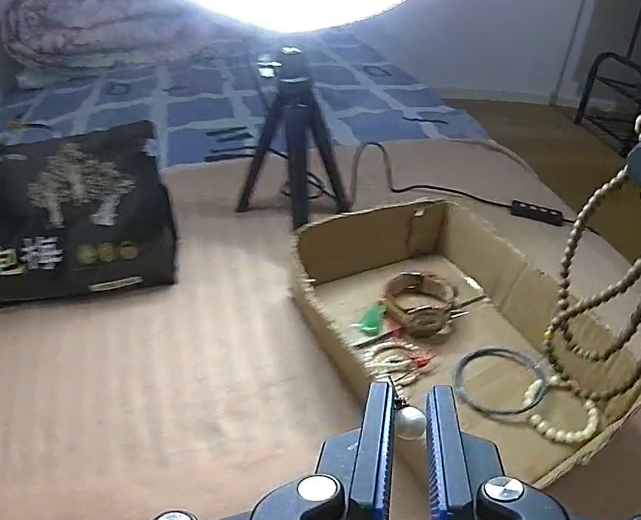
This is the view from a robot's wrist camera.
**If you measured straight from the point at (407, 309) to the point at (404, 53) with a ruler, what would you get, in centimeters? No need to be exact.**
160 cm.

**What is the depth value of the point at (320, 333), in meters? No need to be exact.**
0.34 m.

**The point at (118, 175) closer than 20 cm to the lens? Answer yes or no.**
No.

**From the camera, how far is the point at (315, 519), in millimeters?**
70 mm.

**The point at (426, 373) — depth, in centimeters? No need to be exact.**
34 cm.

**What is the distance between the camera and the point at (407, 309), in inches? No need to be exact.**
14 in.

